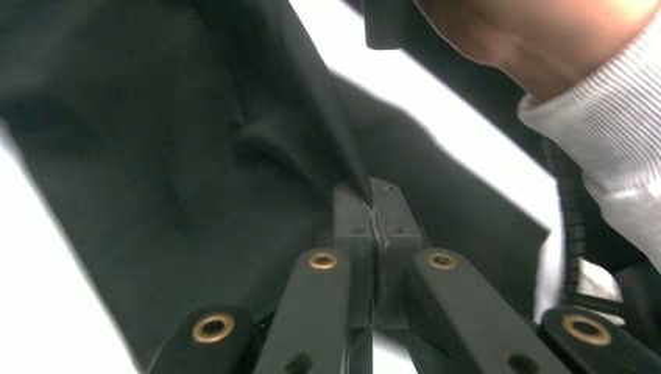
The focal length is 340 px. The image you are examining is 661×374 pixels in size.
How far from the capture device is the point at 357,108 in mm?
300

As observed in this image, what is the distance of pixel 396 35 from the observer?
0.189m

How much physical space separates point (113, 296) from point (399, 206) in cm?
12.9

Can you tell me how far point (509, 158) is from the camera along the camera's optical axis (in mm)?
364

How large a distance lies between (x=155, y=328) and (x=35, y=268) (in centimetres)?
5.6

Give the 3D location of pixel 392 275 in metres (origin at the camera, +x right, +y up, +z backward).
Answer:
(0.015, -0.021, -0.081)

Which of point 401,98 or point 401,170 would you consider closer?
point 401,170

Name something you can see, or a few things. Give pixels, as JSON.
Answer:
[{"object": "black garment", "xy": [156, 156]}]

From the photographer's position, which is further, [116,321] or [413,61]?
[413,61]

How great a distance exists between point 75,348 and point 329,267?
0.128 meters

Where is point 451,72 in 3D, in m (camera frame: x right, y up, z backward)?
(0.145, 0.138, -0.406)

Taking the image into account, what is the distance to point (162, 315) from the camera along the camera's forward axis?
15.2 cm

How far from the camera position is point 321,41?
0.340 m

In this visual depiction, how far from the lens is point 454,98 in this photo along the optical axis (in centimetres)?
39.2

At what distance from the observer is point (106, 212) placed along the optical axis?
0.559ft

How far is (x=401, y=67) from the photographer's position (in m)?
0.381

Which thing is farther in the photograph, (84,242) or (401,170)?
(401,170)

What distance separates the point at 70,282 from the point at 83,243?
0.021 meters
